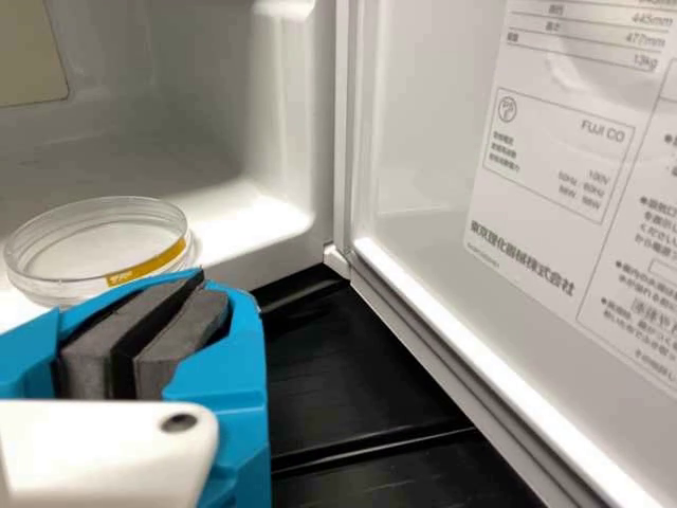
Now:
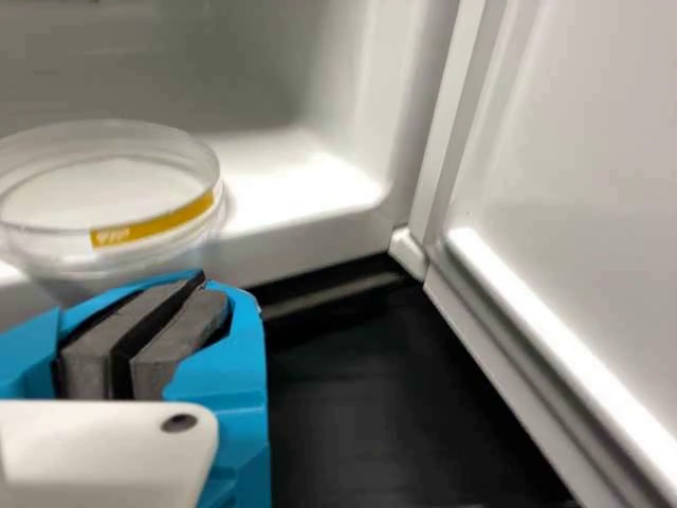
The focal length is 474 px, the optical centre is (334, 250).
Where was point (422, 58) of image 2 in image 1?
[318, 126]
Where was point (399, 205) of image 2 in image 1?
[325, 228]
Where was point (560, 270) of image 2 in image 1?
[418, 255]
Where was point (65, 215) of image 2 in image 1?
[79, 270]
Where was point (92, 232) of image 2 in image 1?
[108, 276]
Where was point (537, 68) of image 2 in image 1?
[381, 131]
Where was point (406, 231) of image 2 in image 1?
[333, 246]
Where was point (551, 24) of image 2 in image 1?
[382, 106]
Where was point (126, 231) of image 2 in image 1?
[129, 272]
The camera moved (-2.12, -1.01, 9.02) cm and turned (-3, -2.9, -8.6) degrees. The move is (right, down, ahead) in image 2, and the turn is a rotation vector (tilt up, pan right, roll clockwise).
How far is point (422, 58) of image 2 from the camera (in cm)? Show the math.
Match in image 1: (318, 126)
Lens distortion: small
Without the rotation = (318, 126) rotated by (3, 2.9, 8.6) degrees = (363, 100)
Parallax in x = 363 - 422 = -59 px
Pixels from centre = 363 - 334 = 29 px
Depth = (focal length * move right - pixels from centre * move ahead) / parallax = (474 * (-2.12) - 29 * 9.02) / (-59) = (-1004.88 - 261.58) / (-59) = -1266.46 / (-59) = 21.5 cm
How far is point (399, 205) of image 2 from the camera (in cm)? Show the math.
Match in image 1: (325, 228)
Lens distortion: small
Without the rotation = (325, 228) rotated by (3, 2.9, 8.6) degrees = (354, 204)
Parallax in x = 354 - 399 = -45 px
Pixels from centre = 354 - 334 = 20 px
Depth = (focal length * move right - pixels from centre * move ahead) / parallax = (474 * (-2.12) - 20 * 9.02) / (-45) = (-1004.88 - 180.4) / (-45) = -1185.28 / (-45) = 26.3 cm
